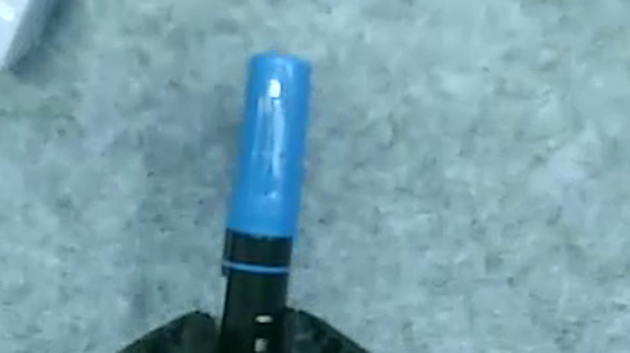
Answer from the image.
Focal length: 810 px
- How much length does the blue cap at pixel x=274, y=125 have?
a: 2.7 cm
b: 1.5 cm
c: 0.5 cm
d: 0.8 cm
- a
